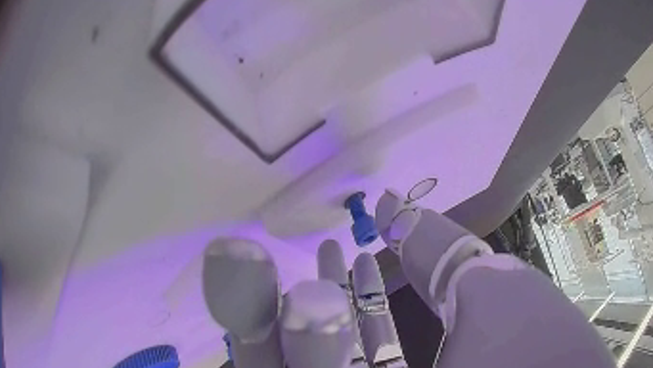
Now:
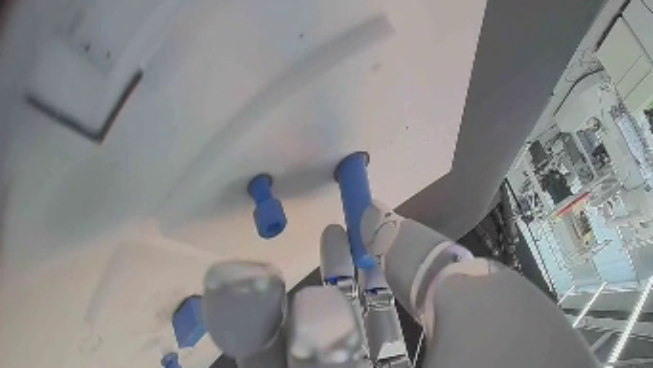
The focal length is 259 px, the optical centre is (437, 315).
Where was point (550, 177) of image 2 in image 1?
[566, 181]
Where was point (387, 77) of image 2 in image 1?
[464, 121]
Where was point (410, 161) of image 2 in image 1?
[461, 180]
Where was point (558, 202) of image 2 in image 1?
[572, 207]
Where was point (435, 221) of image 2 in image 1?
[462, 221]
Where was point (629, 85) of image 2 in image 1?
[651, 99]
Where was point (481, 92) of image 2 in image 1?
[527, 129]
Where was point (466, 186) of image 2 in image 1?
[496, 197]
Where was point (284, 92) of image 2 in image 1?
[392, 130]
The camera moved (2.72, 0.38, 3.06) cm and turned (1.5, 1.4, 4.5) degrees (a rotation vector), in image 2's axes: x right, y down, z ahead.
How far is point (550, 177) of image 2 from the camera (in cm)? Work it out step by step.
In image 1: (566, 181)
Lens distortion: too large to triangulate
Depth by eye: about 284.9 cm
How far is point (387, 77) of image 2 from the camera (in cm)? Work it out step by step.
In image 1: (464, 121)
Lens distortion: too large to triangulate
Depth by eye: about 9.6 cm
